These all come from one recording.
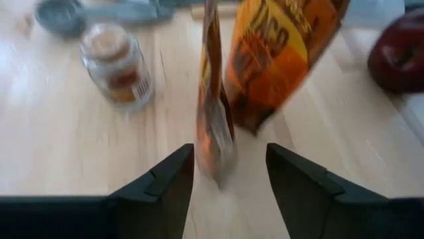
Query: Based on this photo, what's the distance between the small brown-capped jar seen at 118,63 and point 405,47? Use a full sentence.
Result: Going straight from the small brown-capped jar seen at 118,63 to point 405,47 covers 8.6 inches.
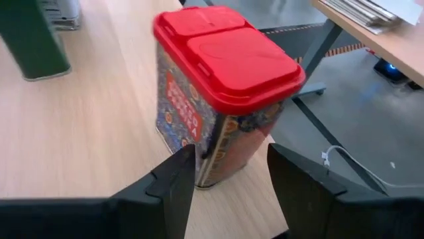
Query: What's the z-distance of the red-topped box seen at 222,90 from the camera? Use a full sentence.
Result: Measured from the camera, the red-topped box seen at 222,90 is 2.8 inches away.
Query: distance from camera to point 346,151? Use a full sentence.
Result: Point 346,151 is at a depth of 52.5 inches.
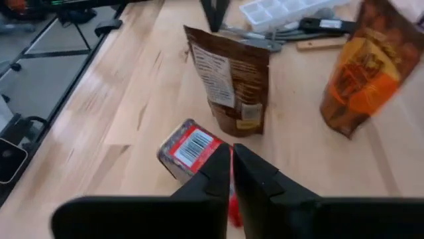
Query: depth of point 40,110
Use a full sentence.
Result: The distance from the camera to point 40,110 is 12.9 inches.
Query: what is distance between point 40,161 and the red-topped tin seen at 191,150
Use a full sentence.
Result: Point 40,161 and the red-topped tin seen at 191,150 sit about 9.1 inches from each other.
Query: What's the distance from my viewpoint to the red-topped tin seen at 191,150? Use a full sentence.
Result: From where the picture was taken, the red-topped tin seen at 191,150 is about 6.9 inches away.
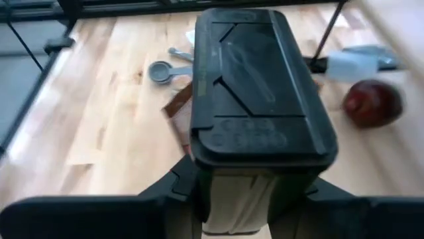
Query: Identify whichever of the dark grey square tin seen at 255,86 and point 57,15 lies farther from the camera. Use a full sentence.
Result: Between the dark grey square tin seen at 255,86 and point 57,15, the greater distance from the camera belongs to point 57,15.
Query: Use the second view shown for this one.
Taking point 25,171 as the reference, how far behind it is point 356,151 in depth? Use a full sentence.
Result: Seen from the camera, point 356,151 lies further off than point 25,171 by about 48.6 inches.
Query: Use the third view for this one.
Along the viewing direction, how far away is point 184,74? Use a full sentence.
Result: Point 184,74 is at a depth of 13.0 inches.
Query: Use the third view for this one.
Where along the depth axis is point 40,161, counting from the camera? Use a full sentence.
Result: The photo places point 40,161 at a depth of 10.9 inches.
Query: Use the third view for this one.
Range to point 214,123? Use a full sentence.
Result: The distance from the camera to point 214,123 is 10.5 inches.
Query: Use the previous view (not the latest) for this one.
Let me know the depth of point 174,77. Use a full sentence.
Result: By my estimate, point 174,77 is 12.9 inches from the camera.
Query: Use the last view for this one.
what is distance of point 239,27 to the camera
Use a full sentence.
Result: The distance between the lens and point 239,27 is 3.0 inches.
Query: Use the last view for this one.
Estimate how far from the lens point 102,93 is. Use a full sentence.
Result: In camera coordinates, point 102,93 has a depth of 14.9 inches.
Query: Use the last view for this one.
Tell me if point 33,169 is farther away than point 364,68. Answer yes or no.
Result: no
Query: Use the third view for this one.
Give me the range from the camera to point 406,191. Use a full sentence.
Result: The camera sees point 406,191 at a depth of 7.5 inches.
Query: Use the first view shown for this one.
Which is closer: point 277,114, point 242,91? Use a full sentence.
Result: Out of point 277,114 and point 242,91, closest to the camera is point 242,91.
